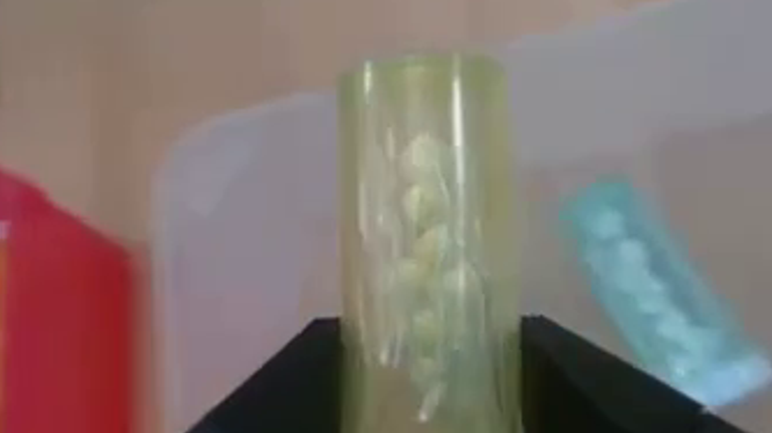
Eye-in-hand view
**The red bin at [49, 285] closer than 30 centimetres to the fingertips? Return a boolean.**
True

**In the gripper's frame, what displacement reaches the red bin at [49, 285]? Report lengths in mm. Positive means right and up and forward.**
[-101, -34, 96]

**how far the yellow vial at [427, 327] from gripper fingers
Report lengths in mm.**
18

